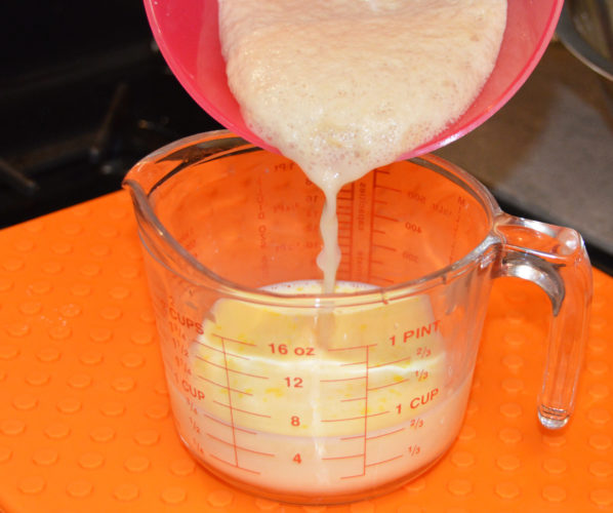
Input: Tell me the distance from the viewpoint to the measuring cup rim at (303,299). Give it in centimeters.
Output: 43.1
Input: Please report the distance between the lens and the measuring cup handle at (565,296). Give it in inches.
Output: 18.3
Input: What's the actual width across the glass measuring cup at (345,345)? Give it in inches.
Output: 4.5
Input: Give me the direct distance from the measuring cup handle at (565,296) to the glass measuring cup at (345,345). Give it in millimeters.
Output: 80
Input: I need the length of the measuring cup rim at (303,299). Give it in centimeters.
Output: 12.3
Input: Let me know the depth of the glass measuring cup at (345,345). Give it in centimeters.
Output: 45.8
